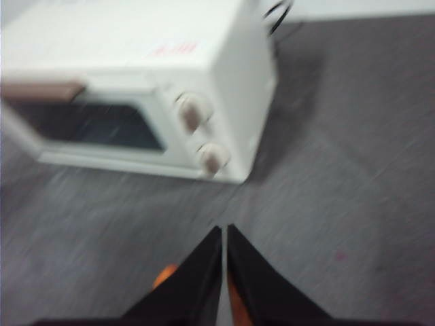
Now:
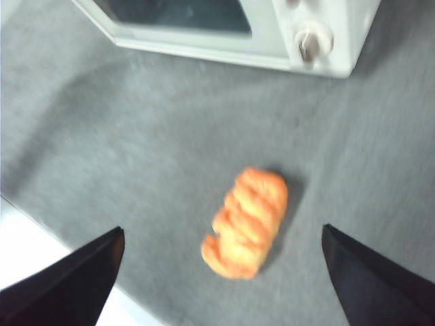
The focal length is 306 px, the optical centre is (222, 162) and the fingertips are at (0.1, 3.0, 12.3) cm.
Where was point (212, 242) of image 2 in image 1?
out of view
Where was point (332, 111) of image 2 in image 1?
[237, 210]
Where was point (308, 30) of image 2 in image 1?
[207, 148]
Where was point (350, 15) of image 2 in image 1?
[236, 139]
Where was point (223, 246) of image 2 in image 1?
out of view
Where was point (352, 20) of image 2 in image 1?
[239, 142]
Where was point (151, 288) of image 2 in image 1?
out of view
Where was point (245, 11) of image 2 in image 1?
[160, 134]
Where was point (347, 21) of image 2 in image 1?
[235, 143]
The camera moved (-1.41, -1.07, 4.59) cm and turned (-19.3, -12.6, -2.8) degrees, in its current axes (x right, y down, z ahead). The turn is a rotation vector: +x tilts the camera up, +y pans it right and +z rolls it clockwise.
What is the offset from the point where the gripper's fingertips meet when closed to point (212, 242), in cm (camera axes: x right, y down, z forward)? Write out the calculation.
Match in image 1: out of view, so can't triangulate
Depth ≈ 29.2 cm
Right of the camera = (x - centre x) * depth / focal length = (212 - 222) * 29.2 / 306 = -1.0 cm
Down from the camera = (y - centre y) * depth / focal length = (242 - 162) * 29.2 / 306 = 7.6 cm
From the fingertips = (right, down, depth) - fingertips = (-1.0, 7.6, 29.2) - (0.1, 3.0, 12.3) = (-1.1, 4.6, 16.9) cm
Would closing now pinch that exact spot? no
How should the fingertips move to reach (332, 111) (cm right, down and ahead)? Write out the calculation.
Match in image 1: (237, 210)
Lens distortion: small
Without the rotation = (237, 210) rotated by (19.3, 12.6, 2.8) degrees = (307, 108)
Disparity in x = 307 - 332 = -25 px
Pixels from centre = 307 - 222 = 85 px
Depth = (focal length * move right - pixels from centre * move ahead) / disparity = (306 * (-1.41) - 85 * 4.59) / (-25) = (-431.46 - 390.15) / (-25) = -821.61 / (-25) = 32.9 cm
Right of the camera ≈ 11.6 cm
Down from the camera ≈ -5.4 cm
From the fingertips = (right, down, depth) - fingertips = (11.6, -5.4, 32.9) - (0.1, 3.0, 12.3) = (11.5, -8.4, 20.6) cm
Would closing now pinch that exact spot? no
